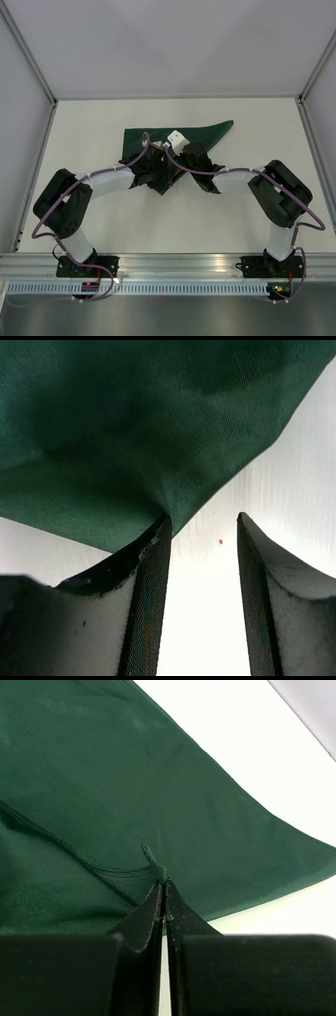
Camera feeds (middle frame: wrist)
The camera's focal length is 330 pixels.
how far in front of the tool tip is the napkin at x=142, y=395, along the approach ~29 mm
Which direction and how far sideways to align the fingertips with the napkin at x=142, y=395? 23 mm to the left
